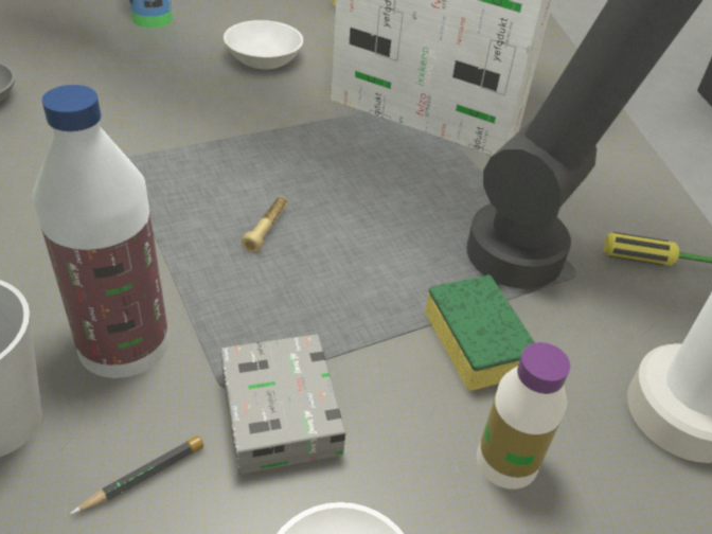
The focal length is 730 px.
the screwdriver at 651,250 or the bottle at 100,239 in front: bottle
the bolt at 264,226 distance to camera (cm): 66
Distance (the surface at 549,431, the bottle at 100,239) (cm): 30
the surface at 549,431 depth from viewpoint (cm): 46
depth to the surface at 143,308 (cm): 52
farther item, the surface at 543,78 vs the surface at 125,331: surface at 543,78
